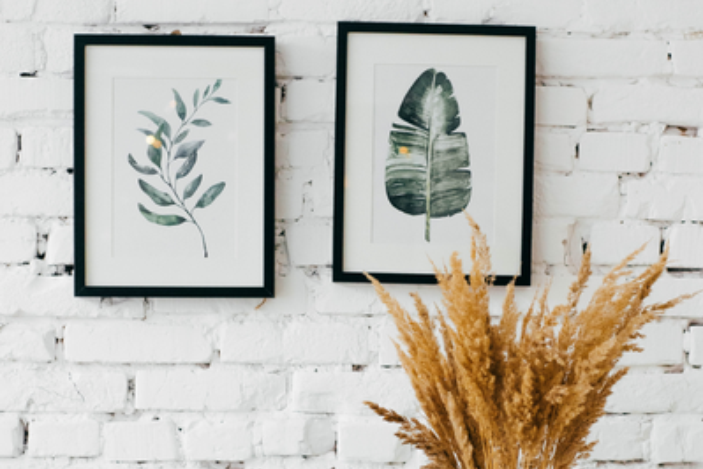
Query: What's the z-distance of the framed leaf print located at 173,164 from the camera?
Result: About 2.048 metres.
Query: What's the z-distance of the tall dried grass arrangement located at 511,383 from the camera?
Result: About 1.706 metres.
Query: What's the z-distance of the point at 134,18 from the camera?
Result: About 2.057 metres.
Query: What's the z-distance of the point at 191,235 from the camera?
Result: About 2.048 metres.
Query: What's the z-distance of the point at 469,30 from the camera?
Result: About 2.040 metres.
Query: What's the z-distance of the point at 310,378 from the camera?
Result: About 2.061 metres.
